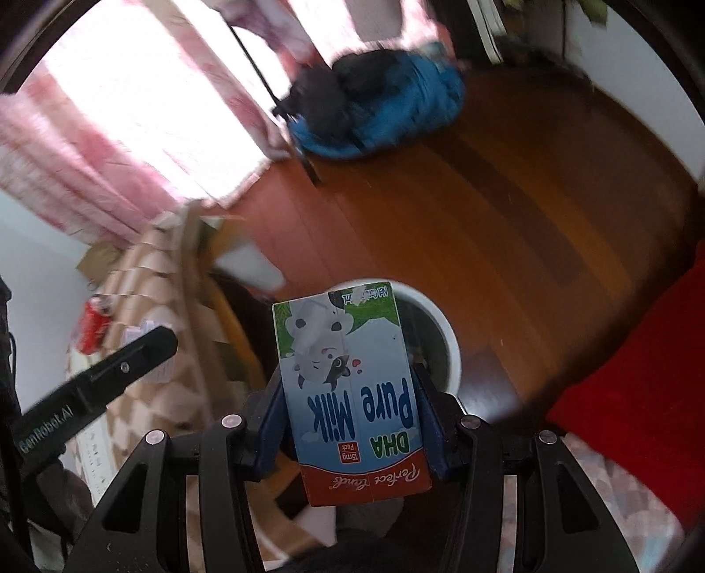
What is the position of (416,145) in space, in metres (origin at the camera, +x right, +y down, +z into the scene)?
(0.226, -0.527, 0.805)

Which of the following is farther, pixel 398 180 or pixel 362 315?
pixel 398 180

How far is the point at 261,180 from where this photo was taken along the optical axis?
3.288ft

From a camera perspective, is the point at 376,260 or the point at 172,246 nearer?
the point at 172,246

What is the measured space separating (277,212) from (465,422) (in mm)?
935

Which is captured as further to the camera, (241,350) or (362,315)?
(241,350)

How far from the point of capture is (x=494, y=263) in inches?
23.86

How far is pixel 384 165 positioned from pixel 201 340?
2.490 feet

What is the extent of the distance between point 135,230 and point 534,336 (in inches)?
51.69

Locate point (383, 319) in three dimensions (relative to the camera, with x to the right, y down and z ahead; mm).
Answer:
(13, 8, 106)

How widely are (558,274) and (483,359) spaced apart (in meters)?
0.301

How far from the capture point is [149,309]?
0.306m

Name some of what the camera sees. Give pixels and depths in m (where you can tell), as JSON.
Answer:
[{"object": "pink curtains", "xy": [102, 132]}, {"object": "bin", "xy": [445, 335], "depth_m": 0.336}, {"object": "red can", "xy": [94, 326]}]

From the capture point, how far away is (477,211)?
26.08 inches

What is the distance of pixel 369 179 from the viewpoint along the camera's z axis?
0.812 meters

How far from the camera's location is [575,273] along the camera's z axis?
52.0 cm

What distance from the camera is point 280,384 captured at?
10.2cm

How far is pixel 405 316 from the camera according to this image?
17.53 inches
